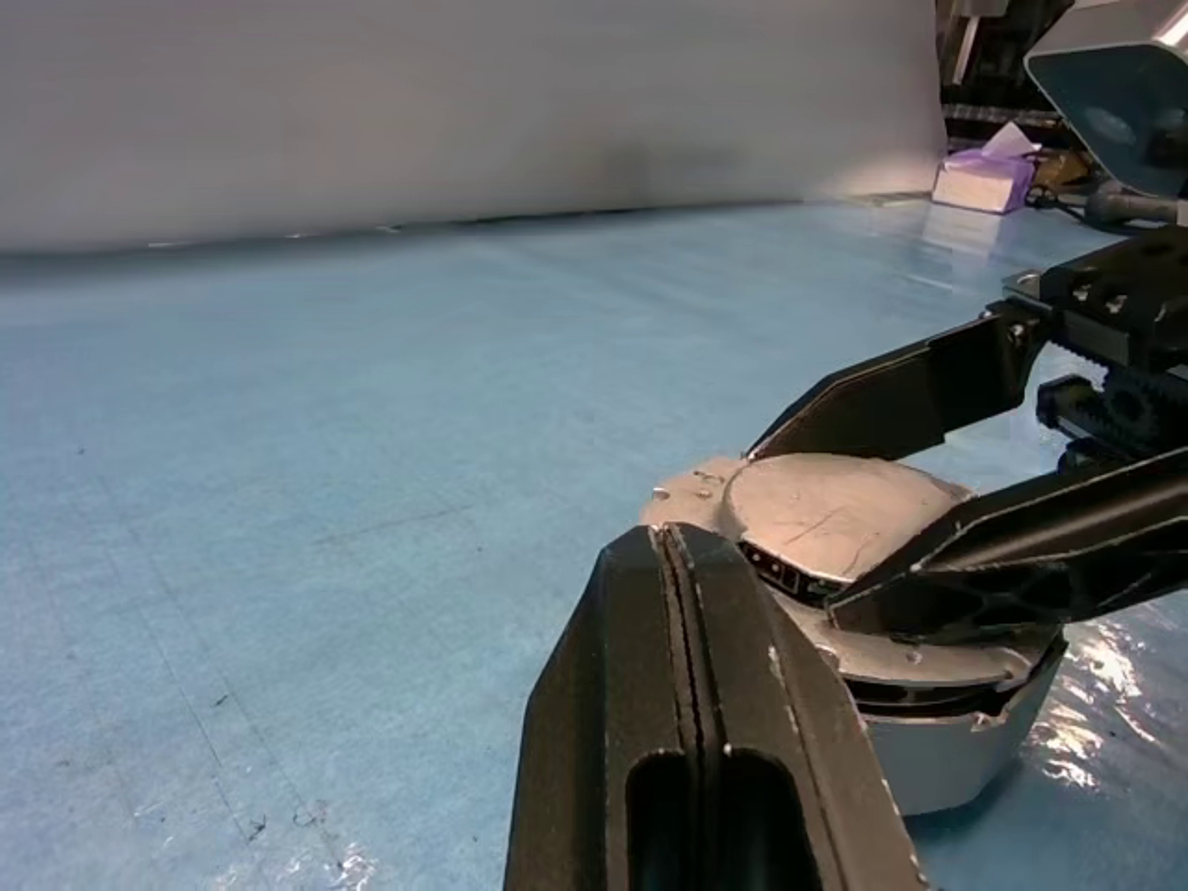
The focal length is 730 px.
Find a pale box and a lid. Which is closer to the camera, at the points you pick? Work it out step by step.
Pale box: pixel (984, 179), depth ≈ 85.5 cm
Lid: pixel (834, 513), depth ≈ 14.6 cm
Compare the depths: 14.6 < 85.5
Answer: lid
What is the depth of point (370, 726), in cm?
16.0
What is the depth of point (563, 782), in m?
0.062
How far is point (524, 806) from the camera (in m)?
0.062
